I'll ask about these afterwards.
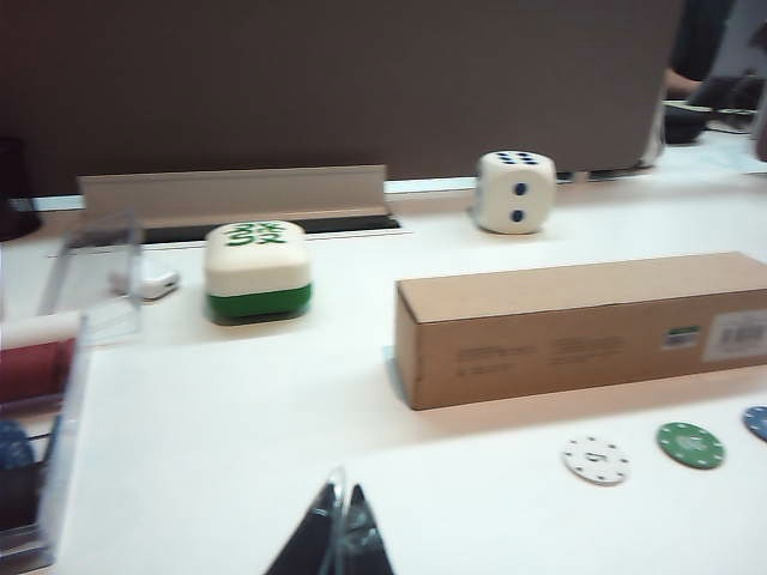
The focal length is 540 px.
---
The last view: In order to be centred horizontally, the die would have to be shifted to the left.
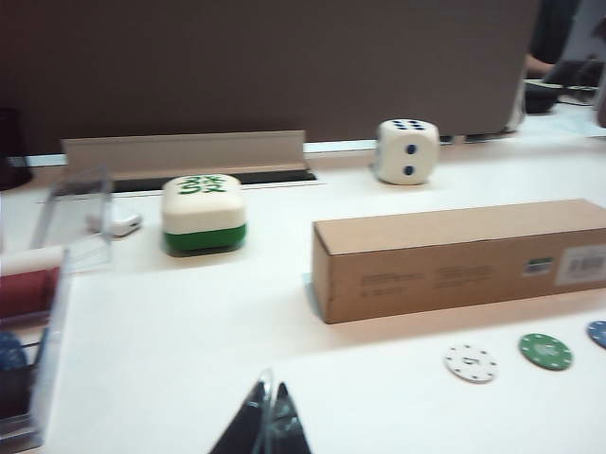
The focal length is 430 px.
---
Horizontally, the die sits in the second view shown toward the right.
